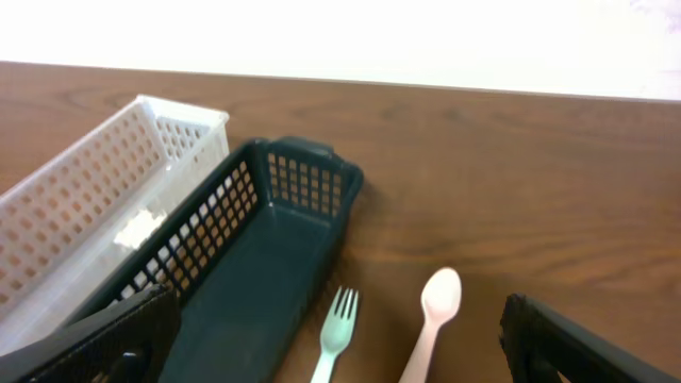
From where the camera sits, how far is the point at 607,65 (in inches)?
20.19

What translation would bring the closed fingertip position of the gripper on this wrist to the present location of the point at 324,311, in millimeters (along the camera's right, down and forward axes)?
(-12, 74, 216)

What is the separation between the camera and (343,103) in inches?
21.07

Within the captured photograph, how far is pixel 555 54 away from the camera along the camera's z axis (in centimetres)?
51.1

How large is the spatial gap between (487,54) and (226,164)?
1.416 ft

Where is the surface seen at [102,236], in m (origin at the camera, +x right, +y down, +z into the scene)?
(-0.251, 0.050, 0.365)

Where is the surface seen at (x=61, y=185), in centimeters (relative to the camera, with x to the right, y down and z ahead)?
(-26.3, -0.4, 32.6)

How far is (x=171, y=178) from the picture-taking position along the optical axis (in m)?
0.30

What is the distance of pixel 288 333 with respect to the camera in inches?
10.00

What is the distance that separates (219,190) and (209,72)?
368 millimetres

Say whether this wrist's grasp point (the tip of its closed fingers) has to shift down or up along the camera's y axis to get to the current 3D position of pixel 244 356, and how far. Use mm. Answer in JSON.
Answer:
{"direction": "down", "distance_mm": 103}

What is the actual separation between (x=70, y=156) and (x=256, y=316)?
0.23 m

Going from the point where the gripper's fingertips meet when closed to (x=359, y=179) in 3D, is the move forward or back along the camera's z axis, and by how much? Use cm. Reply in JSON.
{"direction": "forward", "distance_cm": 20.9}

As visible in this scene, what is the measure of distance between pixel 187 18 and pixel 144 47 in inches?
4.29

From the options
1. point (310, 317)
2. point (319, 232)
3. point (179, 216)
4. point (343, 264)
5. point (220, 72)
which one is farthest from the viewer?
point (220, 72)

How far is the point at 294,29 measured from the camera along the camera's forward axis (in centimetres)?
52.6

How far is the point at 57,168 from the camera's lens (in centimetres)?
32.0

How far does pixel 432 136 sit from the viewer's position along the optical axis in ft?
1.57

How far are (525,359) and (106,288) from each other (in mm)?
255

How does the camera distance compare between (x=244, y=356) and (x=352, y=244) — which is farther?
(x=352, y=244)

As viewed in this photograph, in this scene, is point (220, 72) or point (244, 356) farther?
point (220, 72)

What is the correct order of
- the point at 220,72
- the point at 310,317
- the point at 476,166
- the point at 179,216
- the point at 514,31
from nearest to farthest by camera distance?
the point at 179,216
the point at 310,317
the point at 476,166
the point at 514,31
the point at 220,72

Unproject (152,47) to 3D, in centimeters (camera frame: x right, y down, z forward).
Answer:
(-31.3, -24.2, 58.0)

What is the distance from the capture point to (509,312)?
92 mm

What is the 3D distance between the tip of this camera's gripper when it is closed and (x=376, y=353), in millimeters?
218

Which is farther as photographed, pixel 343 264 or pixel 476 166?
pixel 476 166

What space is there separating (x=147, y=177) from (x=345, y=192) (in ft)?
0.84
